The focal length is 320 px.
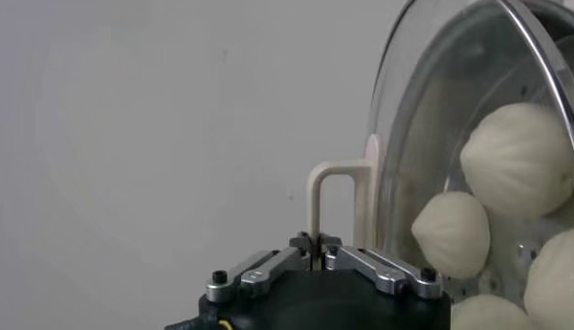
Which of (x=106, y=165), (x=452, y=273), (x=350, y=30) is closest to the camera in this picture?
(x=452, y=273)

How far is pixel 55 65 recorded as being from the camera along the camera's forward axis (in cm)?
53.5

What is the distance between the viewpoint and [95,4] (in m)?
0.525

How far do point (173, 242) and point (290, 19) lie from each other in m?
0.419

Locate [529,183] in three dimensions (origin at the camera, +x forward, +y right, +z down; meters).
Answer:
(0.194, 0.156, 0.012)

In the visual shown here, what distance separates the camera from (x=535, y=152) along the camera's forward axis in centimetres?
19.1

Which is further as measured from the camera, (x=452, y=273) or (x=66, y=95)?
(x=66, y=95)

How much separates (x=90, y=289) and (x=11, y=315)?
0.482ft

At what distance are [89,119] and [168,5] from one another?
0.232 meters

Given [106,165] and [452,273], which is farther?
[106,165]

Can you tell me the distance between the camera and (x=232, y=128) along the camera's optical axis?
0.523 metres

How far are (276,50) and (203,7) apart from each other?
0.456 feet

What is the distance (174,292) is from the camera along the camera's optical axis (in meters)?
0.551

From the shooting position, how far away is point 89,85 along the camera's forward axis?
53.4 centimetres

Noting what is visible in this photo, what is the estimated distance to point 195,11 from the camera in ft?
1.689

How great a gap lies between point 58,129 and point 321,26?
0.474m

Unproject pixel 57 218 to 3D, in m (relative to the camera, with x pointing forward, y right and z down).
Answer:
(0.553, -0.397, 0.093)

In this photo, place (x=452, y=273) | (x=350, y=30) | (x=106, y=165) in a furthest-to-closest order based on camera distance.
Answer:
(x=106, y=165) > (x=350, y=30) > (x=452, y=273)

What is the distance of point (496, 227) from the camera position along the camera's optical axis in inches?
9.95

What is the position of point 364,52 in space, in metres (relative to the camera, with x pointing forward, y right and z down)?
(0.506, 0.125, -0.183)

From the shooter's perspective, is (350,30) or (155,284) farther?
(155,284)

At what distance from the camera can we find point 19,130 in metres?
0.545

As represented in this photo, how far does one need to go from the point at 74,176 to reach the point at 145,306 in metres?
0.257
